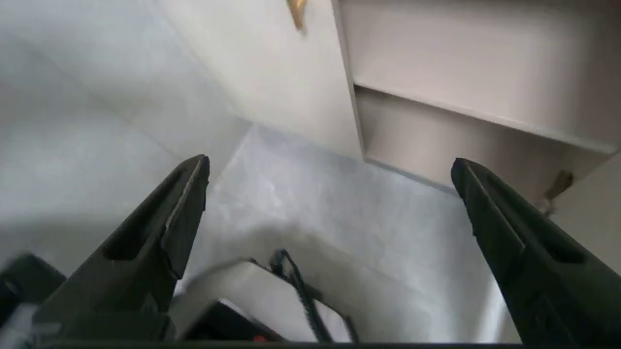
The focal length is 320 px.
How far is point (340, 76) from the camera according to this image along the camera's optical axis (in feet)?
1.449

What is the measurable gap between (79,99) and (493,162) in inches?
34.04

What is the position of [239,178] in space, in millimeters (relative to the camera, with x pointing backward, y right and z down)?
(-1017, -223, 15)

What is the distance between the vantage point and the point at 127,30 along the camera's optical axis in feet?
1.878

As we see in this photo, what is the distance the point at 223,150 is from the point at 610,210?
2.838ft

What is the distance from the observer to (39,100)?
514 mm

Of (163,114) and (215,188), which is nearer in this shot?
(163,114)

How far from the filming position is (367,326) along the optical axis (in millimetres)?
798

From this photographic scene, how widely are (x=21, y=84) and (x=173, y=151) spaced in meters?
0.331

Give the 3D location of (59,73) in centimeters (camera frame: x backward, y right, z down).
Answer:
(-52.0, -41.1, -16.7)

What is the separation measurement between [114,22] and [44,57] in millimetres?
125

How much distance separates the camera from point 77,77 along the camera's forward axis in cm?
54.1

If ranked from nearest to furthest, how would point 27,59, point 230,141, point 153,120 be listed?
point 27,59, point 153,120, point 230,141

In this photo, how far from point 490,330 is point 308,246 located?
0.476 meters

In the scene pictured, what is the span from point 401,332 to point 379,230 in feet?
0.826

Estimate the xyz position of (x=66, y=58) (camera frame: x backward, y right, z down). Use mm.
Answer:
(-517, -398, -190)

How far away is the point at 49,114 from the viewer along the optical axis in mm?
535

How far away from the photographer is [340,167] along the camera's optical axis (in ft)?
3.053

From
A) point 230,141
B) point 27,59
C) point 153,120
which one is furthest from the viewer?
point 230,141

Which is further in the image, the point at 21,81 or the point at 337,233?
the point at 337,233

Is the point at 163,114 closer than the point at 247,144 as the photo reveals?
Yes

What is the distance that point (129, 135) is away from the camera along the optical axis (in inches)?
26.57

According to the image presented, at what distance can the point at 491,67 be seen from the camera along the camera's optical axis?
20.47 inches
